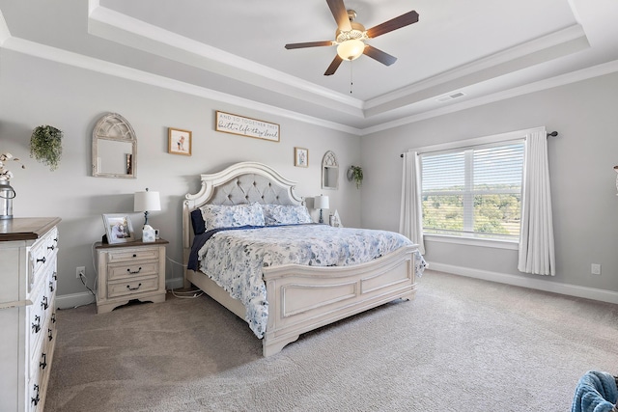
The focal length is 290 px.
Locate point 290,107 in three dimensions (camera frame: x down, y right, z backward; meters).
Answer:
(-1.54, -0.30, -4.52)

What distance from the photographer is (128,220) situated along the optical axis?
314 centimetres

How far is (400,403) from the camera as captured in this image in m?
1.58

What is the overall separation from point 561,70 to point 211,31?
392cm

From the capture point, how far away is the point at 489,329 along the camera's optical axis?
250 centimetres

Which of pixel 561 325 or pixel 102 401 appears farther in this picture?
pixel 561 325

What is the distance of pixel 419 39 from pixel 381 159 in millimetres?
2600

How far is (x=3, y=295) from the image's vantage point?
1.02 metres

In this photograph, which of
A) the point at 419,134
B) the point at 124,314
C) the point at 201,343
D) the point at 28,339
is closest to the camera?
the point at 28,339

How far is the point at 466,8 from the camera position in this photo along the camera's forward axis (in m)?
2.58

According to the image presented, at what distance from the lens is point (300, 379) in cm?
180

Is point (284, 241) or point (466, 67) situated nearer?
point (284, 241)

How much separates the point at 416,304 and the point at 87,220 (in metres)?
3.64

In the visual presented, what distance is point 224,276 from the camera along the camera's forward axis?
2564 millimetres

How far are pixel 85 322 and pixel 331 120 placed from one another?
4.40 metres

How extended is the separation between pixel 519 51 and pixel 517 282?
9.34 feet

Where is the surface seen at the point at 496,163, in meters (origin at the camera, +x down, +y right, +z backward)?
(-0.60, 2.66, -4.08)

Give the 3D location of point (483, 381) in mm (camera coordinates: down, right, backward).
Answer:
(1087, 1078, -1781)

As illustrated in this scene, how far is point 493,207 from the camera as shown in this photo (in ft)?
13.5

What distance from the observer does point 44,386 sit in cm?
152

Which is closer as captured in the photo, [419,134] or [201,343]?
[201,343]

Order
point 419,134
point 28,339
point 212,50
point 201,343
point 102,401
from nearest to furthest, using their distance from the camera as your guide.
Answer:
point 28,339
point 102,401
point 201,343
point 212,50
point 419,134

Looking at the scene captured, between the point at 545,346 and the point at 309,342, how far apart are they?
71.2 inches
